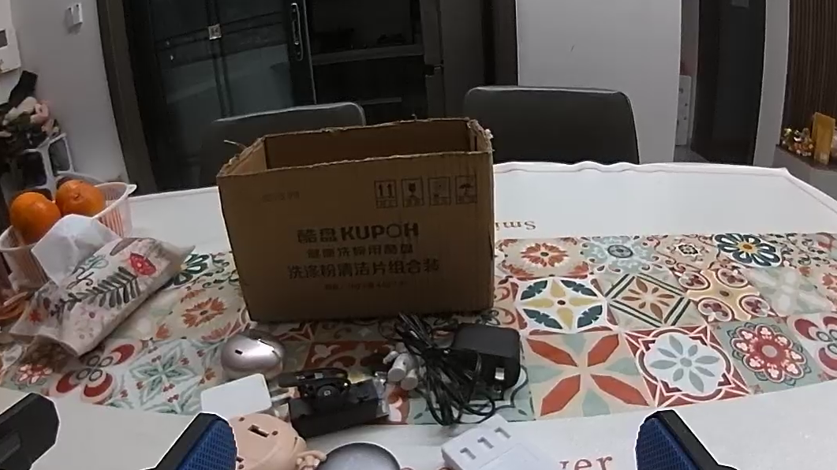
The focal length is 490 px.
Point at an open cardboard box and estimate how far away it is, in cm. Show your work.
Position in the image: (360, 227)
Opposite edges: (226, 228), (494, 213)
Apparent span = √((494 − 226)² + (228 − 213)²) = 268 px
True span ≈ 22.5 cm
Distance from the camera = focal length × true span / apparent span = 490 × 22.5 / 268 = 41.1 cm
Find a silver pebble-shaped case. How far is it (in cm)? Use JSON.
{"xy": [254, 353], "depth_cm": 36.5}
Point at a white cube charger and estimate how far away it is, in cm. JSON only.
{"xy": [238, 394], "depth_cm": 33.1}
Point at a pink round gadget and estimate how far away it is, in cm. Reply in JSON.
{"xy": [262, 460], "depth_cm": 26.0}
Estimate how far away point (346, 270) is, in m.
0.411
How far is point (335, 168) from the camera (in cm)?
36.5
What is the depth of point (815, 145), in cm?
196.1
